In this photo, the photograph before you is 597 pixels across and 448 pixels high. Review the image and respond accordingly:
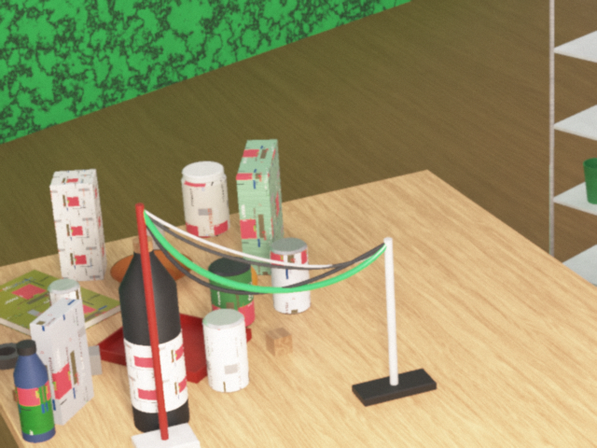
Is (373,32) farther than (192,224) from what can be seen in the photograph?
Yes

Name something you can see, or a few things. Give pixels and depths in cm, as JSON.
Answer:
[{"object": "block", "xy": [279, 342], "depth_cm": 270.7}]

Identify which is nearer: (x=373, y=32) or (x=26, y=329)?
(x=26, y=329)

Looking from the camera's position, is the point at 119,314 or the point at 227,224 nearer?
the point at 119,314

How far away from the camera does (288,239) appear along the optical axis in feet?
9.348

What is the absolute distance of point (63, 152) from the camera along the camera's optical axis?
222.29 inches

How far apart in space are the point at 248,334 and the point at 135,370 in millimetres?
337

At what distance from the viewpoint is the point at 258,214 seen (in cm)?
295.4

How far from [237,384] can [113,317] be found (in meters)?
0.370

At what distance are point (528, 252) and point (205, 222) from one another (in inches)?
24.50

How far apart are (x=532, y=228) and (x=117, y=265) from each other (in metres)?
2.078

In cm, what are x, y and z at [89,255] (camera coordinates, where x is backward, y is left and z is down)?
(-300.7, 38.6, 5.8)

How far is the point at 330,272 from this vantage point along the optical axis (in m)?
2.463

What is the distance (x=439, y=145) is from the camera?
5495 millimetres

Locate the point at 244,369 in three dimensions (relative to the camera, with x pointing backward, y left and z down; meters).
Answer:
(-2.612, 0.086, 0.232)

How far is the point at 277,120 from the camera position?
228.55 inches

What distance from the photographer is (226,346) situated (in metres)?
2.577

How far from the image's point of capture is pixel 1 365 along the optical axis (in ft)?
8.955
